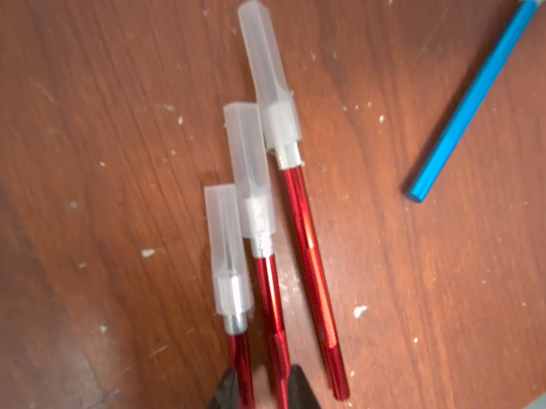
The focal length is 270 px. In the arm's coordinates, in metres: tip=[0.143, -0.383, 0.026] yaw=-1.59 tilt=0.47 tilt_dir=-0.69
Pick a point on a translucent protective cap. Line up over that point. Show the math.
Translucent protective cap: pixel (227, 245)
Where the gripper would land: (255, 354)
Offset right in the picture ≈ -0.011 m
Offset up in the picture ≈ 0.043 m
Picture right, in the arm's axes = (cos(yaw), sin(yaw)) = (cos(-1.59), sin(-1.59)) = (-0.019, -1.000)
Picture up, in the arm's axes = (-sin(yaw), cos(yaw)) = (1.000, -0.019)
Move = offset right × picture right + offset up × picture up = -0.011 × (-0.019, -1.000) + 0.043 × (1.000, -0.019) = (0.043, 0.010) m
Goal = tip + move = (0.143, -0.383) + (0.043, 0.010) = (0.186, -0.373) m
Distance to move = √(0.043² + 0.010²) = 0.044 m
Lined up before the move (within 0.02 m)? 0.044 ≥ 0.02, so no
